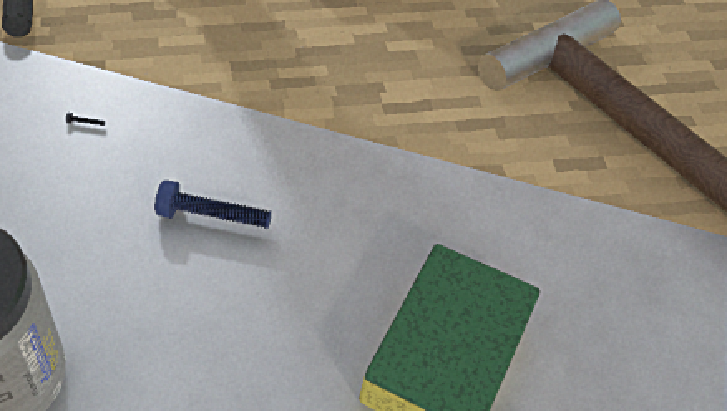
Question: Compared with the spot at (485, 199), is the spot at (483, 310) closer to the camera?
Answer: yes

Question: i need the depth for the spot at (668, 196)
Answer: around 0.567 metres

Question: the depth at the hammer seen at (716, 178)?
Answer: around 0.552 metres

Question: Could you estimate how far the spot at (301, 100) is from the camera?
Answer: around 0.583 metres

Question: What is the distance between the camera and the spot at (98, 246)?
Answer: around 0.489 metres

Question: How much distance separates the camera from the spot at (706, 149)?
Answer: around 0.560 metres

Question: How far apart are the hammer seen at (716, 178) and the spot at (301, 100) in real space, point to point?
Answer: around 0.263 metres

